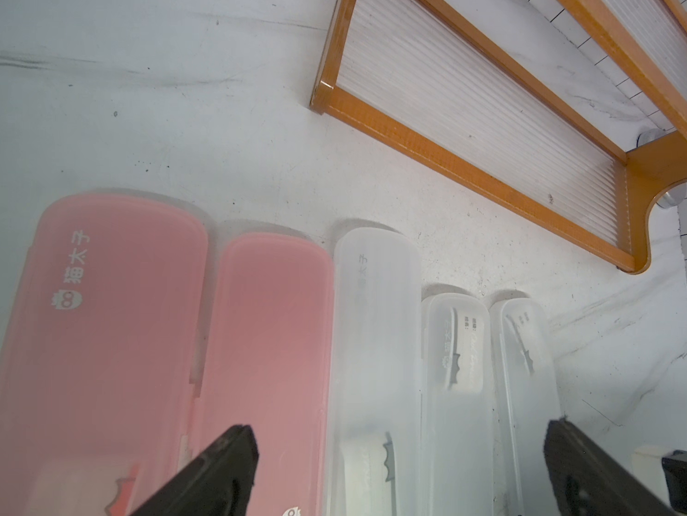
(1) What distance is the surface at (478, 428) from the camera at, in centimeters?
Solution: Around 27.2 centimeters.
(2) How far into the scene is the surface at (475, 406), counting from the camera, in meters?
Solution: It's roughly 0.275 meters from the lens.
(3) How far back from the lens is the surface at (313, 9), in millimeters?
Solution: Roughly 278 millimeters from the viewpoint.
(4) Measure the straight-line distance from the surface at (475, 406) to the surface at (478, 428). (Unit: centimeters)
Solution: 1.8 centimeters or so.
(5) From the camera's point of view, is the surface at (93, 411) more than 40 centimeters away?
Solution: no
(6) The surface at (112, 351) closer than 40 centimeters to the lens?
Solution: yes
